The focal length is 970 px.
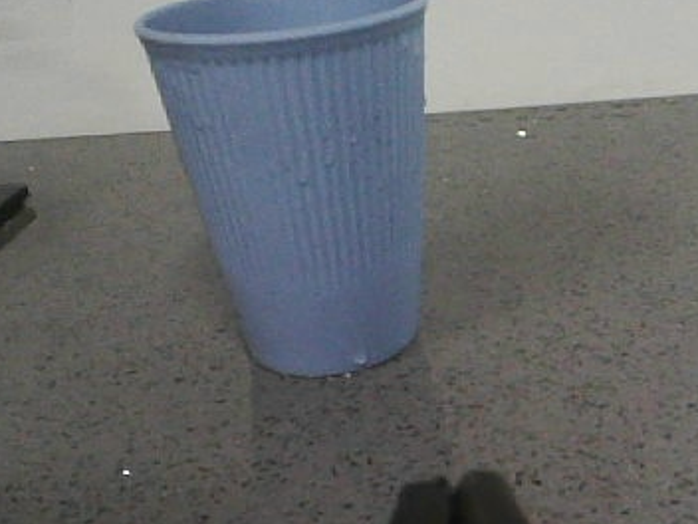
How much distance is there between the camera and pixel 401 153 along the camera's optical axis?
0.277 meters

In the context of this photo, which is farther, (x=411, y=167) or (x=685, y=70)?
(x=685, y=70)

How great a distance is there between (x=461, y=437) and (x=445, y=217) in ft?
0.550

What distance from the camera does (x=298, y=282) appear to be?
0.285 metres

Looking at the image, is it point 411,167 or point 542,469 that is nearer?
point 542,469

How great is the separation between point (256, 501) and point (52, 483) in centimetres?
6.0

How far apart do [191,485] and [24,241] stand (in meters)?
0.225

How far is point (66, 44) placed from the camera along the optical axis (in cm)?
57.0

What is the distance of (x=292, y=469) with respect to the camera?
0.262 m

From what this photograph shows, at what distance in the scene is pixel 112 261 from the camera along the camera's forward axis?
41.8cm

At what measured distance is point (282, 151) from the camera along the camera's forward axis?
10.31 inches

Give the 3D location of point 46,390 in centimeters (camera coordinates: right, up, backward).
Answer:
(-9.5, -4.1, -32.3)

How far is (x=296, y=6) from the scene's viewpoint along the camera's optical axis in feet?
1.036

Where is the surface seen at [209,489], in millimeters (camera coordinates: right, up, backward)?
(-36, -60, -260)

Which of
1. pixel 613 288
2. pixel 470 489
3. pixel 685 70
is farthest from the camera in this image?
pixel 685 70

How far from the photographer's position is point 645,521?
224 millimetres

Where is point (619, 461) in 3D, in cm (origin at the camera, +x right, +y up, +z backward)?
(7.0, -5.2, -24.6)

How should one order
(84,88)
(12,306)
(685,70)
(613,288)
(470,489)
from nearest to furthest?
1. (470,489)
2. (613,288)
3. (12,306)
4. (685,70)
5. (84,88)

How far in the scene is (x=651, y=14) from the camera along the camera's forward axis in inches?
20.21

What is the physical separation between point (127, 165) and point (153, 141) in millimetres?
39

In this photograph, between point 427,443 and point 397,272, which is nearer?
point 427,443

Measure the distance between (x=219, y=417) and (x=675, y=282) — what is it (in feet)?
0.534

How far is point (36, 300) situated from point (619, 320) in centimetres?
22.2
